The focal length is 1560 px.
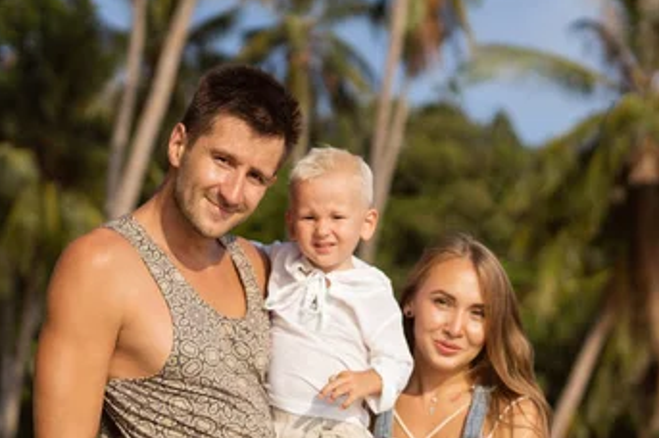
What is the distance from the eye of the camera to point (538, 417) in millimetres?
3603

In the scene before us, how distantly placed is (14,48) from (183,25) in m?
9.54

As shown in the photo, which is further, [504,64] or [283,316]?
[504,64]

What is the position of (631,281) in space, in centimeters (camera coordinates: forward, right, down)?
(2318, 451, 93)

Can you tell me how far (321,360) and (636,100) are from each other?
19.4 m

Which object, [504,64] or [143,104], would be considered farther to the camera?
[143,104]

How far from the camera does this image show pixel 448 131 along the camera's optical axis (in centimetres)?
3572

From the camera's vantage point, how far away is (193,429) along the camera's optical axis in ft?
10.1

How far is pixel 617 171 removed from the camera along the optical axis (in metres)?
22.9

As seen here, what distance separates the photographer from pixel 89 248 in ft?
10.2

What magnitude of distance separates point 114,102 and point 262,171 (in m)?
27.2

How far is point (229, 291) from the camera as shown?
131 inches

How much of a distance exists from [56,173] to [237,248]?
2570 centimetres

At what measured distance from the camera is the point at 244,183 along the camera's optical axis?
3.20 metres

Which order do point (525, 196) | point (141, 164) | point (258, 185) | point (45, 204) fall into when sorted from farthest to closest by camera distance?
point (45, 204) → point (525, 196) → point (141, 164) → point (258, 185)

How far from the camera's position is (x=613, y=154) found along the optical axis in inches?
880

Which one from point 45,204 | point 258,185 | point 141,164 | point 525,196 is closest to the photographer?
point 258,185

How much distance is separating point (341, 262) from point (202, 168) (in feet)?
1.71

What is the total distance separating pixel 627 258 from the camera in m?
23.3

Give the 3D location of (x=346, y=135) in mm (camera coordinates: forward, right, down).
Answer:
(31122, 345, -1659)

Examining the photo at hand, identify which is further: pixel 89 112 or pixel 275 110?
pixel 89 112

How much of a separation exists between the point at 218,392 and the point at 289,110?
0.62 metres

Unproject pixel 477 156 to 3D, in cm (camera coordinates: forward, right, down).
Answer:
(3485, 330, -140)
